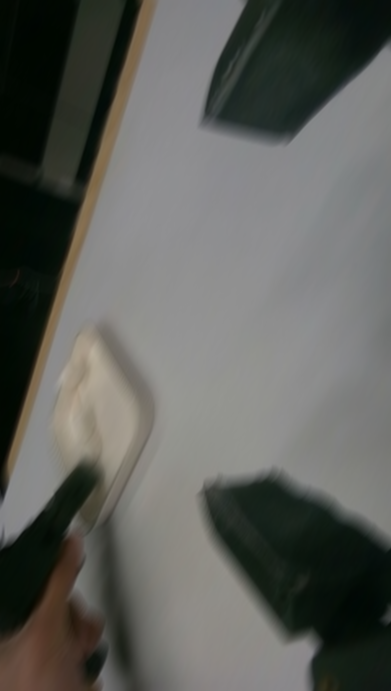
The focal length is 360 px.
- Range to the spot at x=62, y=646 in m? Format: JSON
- {"result_m": 0.239}
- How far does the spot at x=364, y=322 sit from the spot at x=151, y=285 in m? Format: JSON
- {"result_m": 0.183}
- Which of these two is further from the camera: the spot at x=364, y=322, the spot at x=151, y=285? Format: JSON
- {"result": "spot at x=151, y=285"}
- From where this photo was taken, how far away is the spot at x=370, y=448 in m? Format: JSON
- {"result_m": 0.151}
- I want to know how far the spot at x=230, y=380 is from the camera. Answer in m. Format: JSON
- {"result_m": 0.218}
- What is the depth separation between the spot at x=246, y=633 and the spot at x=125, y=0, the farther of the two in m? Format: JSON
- {"result_m": 1.104}
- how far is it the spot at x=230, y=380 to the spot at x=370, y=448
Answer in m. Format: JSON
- {"result_m": 0.089}
